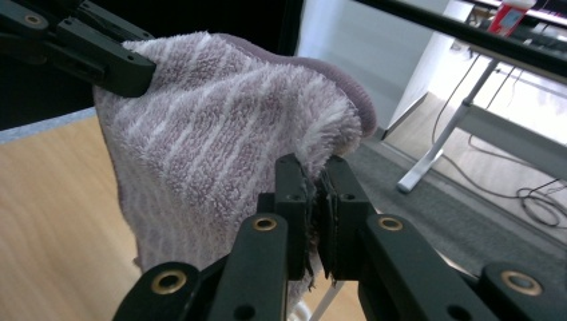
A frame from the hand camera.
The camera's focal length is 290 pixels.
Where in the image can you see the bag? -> can't see any bag
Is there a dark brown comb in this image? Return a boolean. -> false
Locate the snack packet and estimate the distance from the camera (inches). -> no snack packet in view
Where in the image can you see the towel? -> x=214, y=154
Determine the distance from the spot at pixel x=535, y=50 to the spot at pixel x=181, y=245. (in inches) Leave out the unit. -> 36.5
